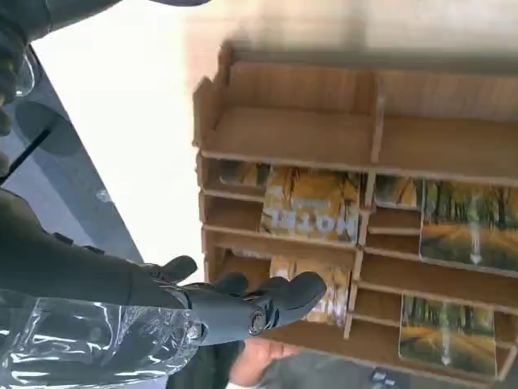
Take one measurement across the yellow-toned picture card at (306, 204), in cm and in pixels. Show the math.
Physical size ≈ 5.5 cm
Edge pixels: (263, 201), (359, 209)
Apparent size = √((359 - 263)² + (209 - 201)²) = 96 px
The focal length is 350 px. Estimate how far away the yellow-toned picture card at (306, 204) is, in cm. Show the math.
Distance = focal length × physical size / apparent size = 350 × 5.5 / 96 = 20.1 cm
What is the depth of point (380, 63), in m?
0.219
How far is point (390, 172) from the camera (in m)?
0.186
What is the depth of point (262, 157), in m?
0.201
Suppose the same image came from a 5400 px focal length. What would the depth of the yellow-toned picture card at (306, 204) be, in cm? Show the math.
Distance = focal length × physical size / apparent size = 5400 × 5.5 / 96 = 309.4 cm
